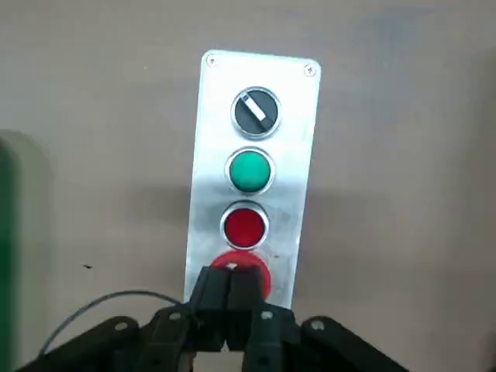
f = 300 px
Prompt: How wide do my fingers need to spread to hold the green button located at column 251, row 170?
Response: Approximately 0.9 in.

Prompt: In this picture, how far from the camera is the big red button located at column 245, row 259?
Response: I'd say 6.9 in.

Prompt: Next, the distance between the black knob located at column 256, row 112 and the button box located at column 298, row 155.
Response: Somewhere around 1.5 in.

